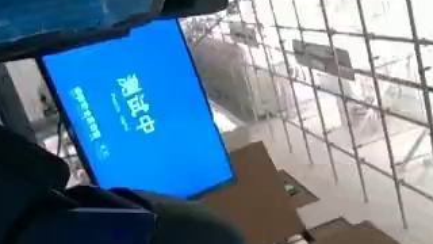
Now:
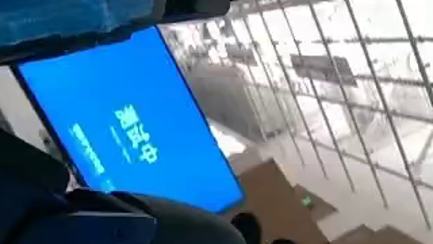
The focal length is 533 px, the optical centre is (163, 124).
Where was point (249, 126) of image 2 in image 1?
[242, 106]
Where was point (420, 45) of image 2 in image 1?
[423, 47]
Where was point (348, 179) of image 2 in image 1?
[332, 170]
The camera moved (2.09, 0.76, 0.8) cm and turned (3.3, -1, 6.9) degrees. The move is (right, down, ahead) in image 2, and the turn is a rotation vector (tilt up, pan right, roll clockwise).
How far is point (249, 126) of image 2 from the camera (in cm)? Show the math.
In image 1: (242, 106)
Lens distortion: small
Without the rotation = (242, 106) rotated by (-3.3, 1, -6.9) degrees = (251, 127)
Disparity in x = 251 - 249 = 2 px, too small to triangulate
Depth by eye ≈ 572.6 cm
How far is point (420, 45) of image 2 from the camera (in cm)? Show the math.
In image 1: (423, 47)
Lens distortion: small
Without the rotation = (423, 47) rotated by (-3.3, 1, -6.9) degrees = (423, 46)
Disparity in x = 423 - 420 = 3 px, too small to triangulate
Depth by eye ≈ 350.2 cm
